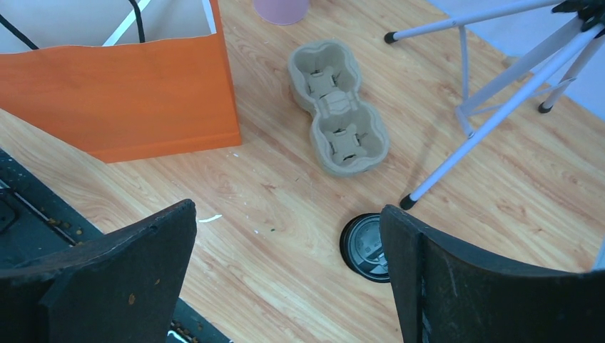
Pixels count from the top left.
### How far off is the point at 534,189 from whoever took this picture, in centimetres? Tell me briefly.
The point at 534,189 sits 54 cm from the camera.

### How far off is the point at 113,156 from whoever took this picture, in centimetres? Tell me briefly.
The point at 113,156 sits 44 cm from the camera.

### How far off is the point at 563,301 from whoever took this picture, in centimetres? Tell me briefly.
The point at 563,301 sits 5 cm from the camera.

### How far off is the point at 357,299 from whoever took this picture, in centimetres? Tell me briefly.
The point at 357,299 sits 46 cm from the camera.

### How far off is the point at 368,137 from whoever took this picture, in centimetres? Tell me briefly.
The point at 368,137 sits 47 cm from the camera.

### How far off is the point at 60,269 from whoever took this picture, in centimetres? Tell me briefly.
The point at 60,269 sits 7 cm from the camera.

